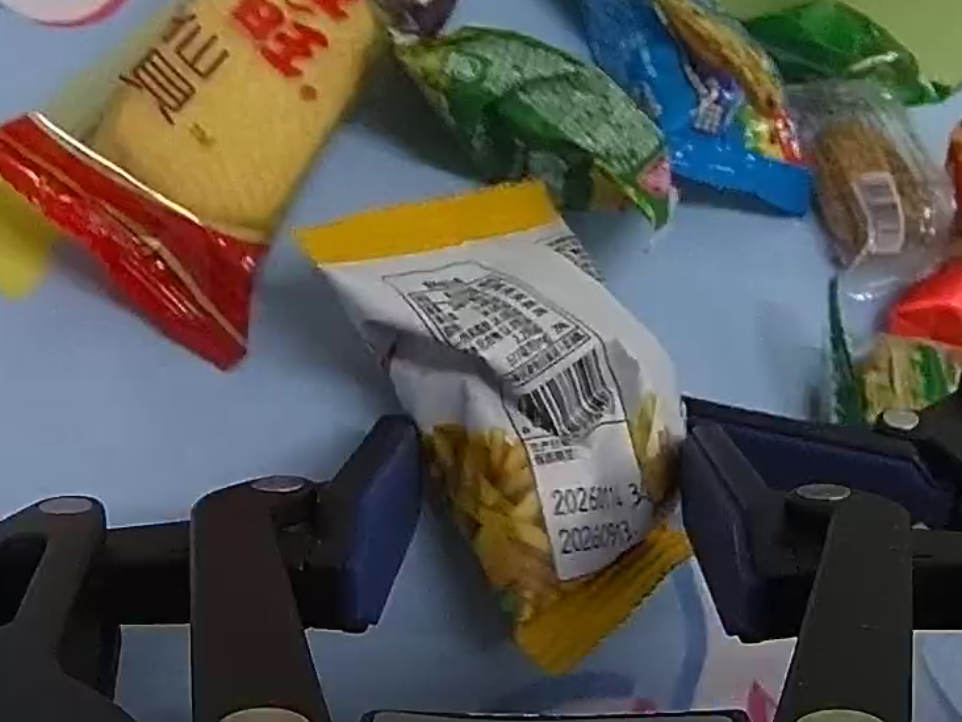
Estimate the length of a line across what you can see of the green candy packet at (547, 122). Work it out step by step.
Physical size ≈ 6.1 cm
Opposite edges: (404, 69), (667, 167)
Apparent size = √((667 - 404)² + (167 - 69)²) = 281 px
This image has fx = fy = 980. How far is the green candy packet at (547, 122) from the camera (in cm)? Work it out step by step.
Distance = focal length × physical size / apparent size = 980 × 6.1 / 281 = 21.3 cm
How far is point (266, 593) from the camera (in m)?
0.079
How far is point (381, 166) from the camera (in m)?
0.210
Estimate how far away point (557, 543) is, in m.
0.133
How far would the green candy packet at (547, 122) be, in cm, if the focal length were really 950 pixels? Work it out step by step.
Distance = focal length × physical size / apparent size = 950 × 6.1 / 281 = 20.6 cm
